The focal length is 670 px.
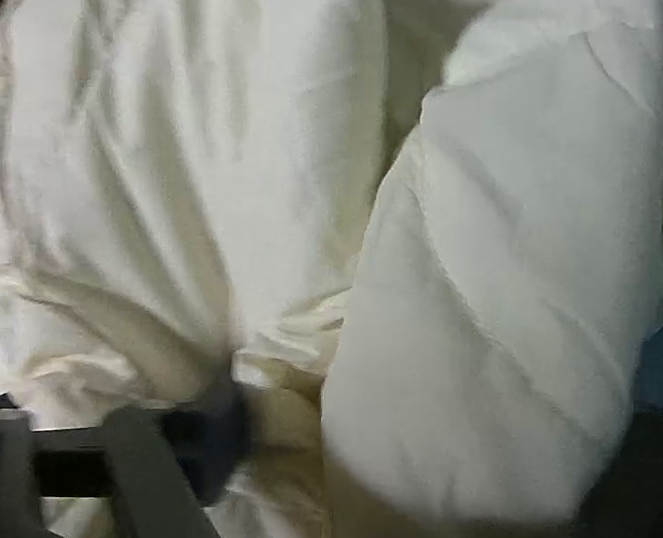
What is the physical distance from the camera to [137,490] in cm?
7.6

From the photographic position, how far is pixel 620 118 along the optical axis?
0.089 metres

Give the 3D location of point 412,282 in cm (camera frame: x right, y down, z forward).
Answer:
(1.2, 0.2, 9.7)

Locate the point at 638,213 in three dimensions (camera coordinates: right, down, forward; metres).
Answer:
(0.042, -0.007, 0.086)

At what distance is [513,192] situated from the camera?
93 mm

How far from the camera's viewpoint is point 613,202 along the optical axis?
0.284 feet

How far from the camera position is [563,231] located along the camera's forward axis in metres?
0.088

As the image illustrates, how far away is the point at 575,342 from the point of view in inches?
3.30

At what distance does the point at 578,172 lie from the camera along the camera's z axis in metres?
0.090

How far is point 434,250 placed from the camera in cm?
9.7

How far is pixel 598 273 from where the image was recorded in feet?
0.279

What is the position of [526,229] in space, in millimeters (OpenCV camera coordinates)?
(27, -5, 91)
